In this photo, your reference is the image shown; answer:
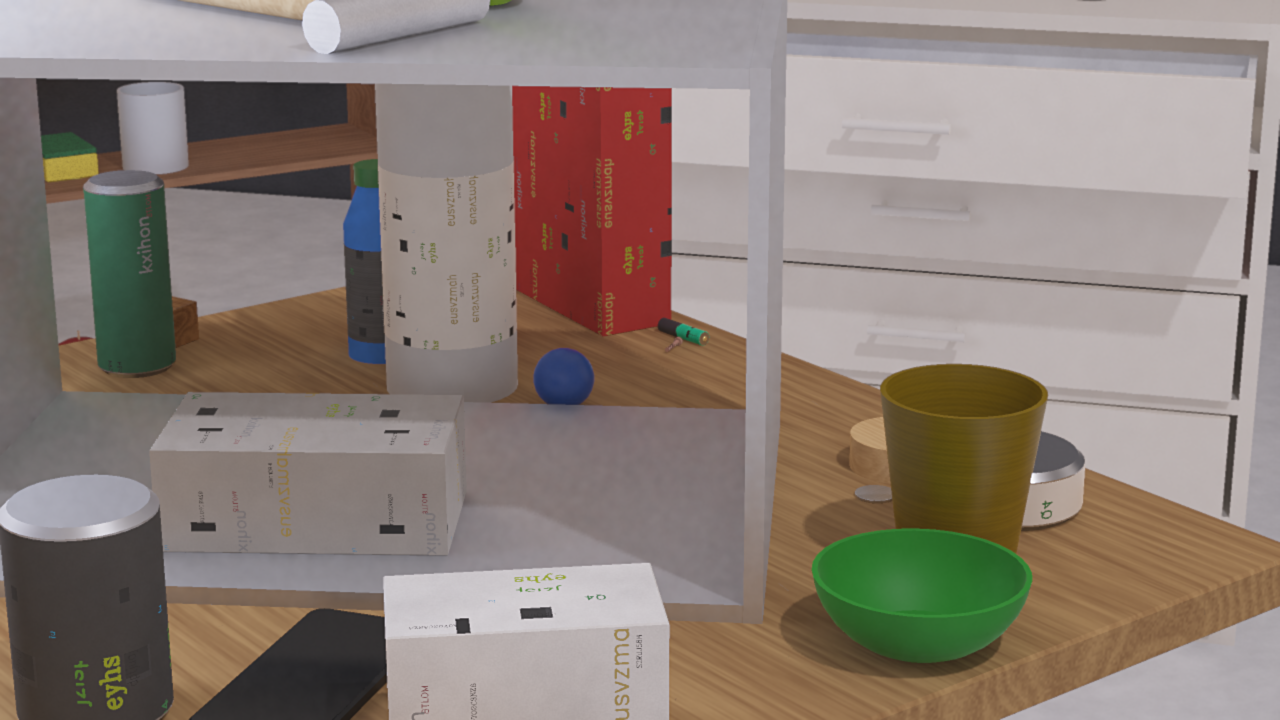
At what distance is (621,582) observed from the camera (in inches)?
43.21

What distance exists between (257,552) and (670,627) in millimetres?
238

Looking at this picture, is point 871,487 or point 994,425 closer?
point 994,425

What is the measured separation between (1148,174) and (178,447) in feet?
4.445

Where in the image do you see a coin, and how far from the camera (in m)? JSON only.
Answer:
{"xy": [874, 494], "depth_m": 1.401}

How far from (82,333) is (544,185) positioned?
7.439 ft

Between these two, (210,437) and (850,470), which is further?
(850,470)

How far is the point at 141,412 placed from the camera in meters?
1.515

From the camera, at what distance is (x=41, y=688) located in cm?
110.2

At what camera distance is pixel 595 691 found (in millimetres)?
1063

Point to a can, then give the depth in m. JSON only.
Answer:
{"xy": [130, 273], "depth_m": 1.582}

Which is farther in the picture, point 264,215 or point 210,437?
point 264,215

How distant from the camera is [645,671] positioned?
41.82 inches

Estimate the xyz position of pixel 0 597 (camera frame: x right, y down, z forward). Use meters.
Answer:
(-0.343, 0.127, 1.270)

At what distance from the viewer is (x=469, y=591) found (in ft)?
3.571

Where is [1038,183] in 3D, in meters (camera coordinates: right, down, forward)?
(0.406, -0.180, 2.413)

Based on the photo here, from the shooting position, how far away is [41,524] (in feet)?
3.545

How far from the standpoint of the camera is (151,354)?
1.605m

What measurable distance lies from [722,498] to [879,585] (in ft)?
0.509
